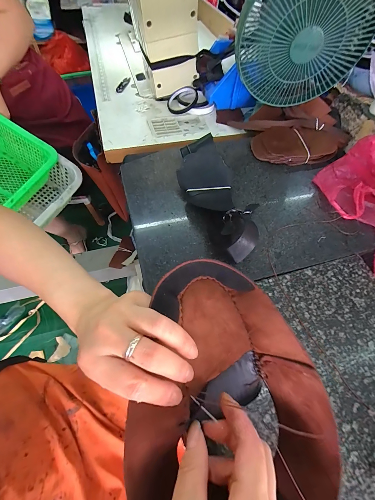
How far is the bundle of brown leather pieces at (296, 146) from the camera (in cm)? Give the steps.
Edge pixels: (250, 145), (341, 147)
Physical size ≈ 21.4 cm
Size in the image = √((341 − 250)² + (147 − 145)²) = 91 px
Focal length ≈ 230 px
Distance from the camera = focal length × physical size ÷ size in the image = 230 × 21.4 ÷ 91 = 54.1 cm
